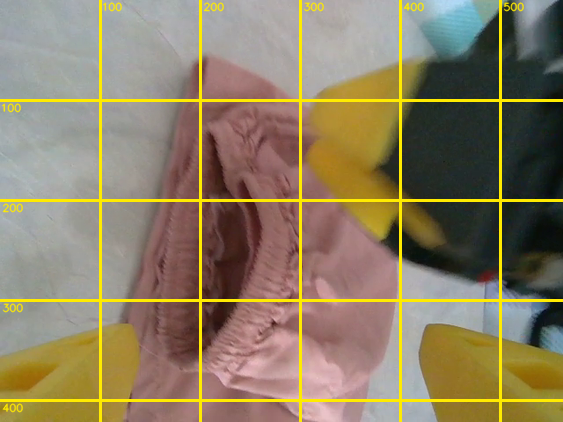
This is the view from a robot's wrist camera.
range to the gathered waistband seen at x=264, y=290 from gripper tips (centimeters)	11.0
